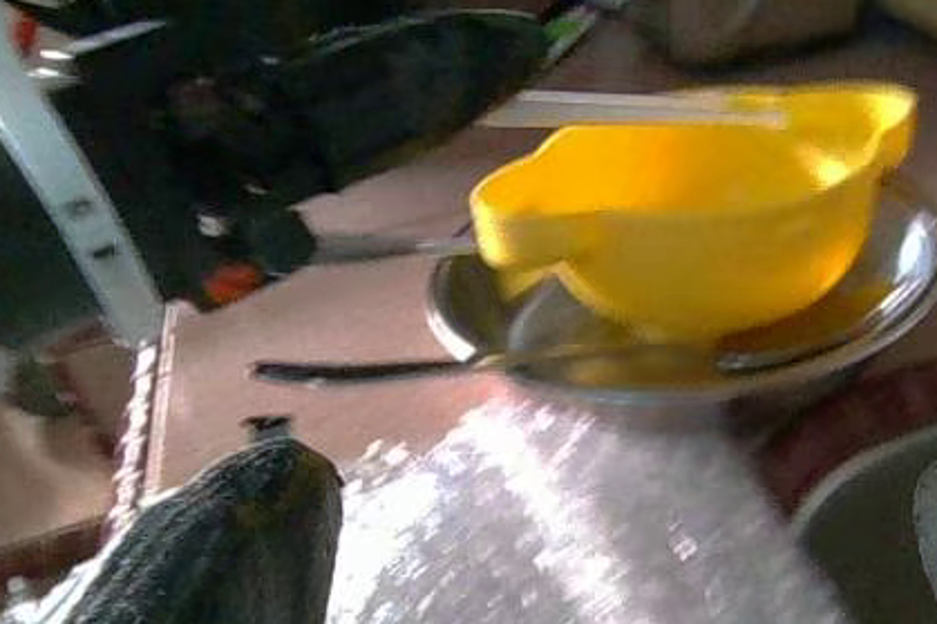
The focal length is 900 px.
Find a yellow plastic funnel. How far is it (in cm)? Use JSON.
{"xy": [687, 229], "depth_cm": 23.6}
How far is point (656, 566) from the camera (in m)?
0.191
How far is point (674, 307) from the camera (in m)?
0.251
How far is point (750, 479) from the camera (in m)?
0.216
